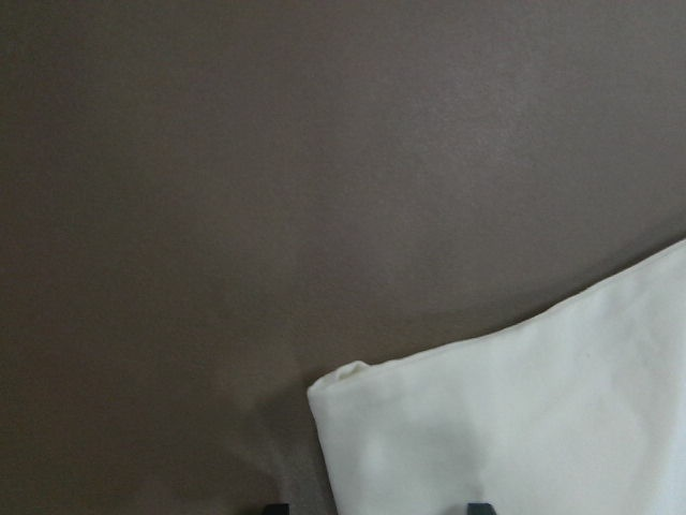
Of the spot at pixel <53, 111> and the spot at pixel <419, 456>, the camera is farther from the spot at pixel <419, 456>.
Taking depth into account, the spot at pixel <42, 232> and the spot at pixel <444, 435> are 13 cm apart.
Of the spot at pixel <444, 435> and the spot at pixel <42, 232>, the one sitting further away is the spot at pixel <444, 435>.
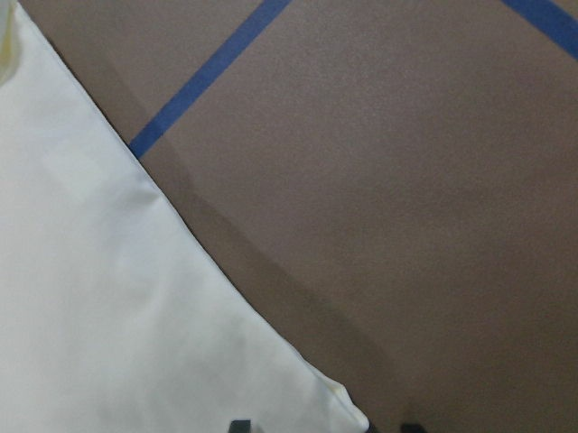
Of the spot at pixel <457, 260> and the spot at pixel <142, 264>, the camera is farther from the spot at pixel <142, 264>.
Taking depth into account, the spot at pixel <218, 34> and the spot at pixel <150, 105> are 5 cm apart.
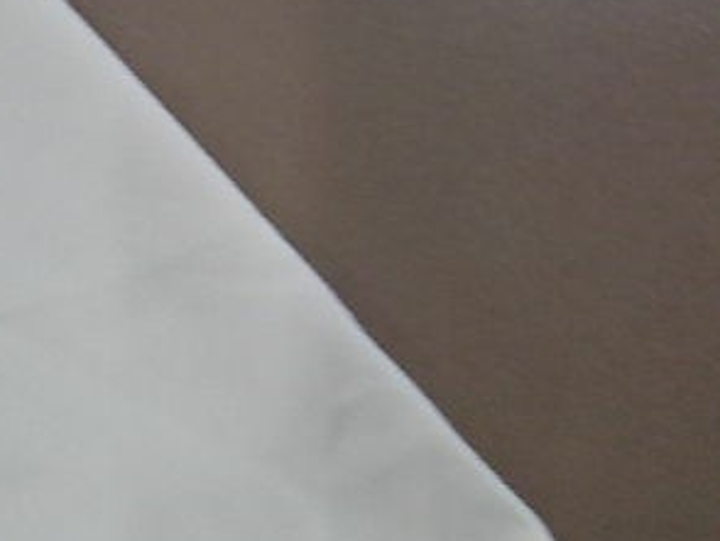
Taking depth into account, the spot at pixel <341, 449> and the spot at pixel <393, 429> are 1 cm apart.
